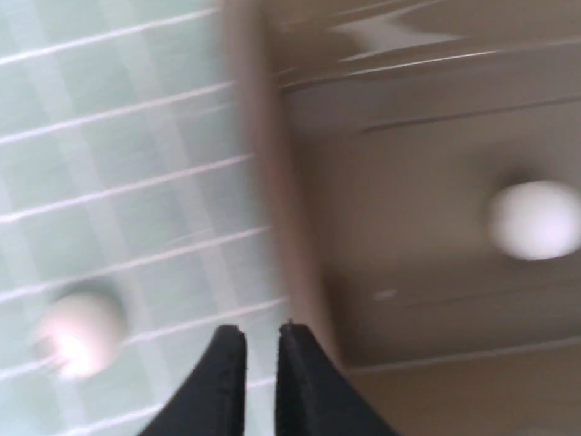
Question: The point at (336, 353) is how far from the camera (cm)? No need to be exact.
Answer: 29

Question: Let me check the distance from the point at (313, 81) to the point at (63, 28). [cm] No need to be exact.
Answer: 13

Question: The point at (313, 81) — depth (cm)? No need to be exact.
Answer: 29

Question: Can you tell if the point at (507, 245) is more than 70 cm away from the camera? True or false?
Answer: False

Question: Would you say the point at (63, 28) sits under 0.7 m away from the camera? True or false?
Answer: True

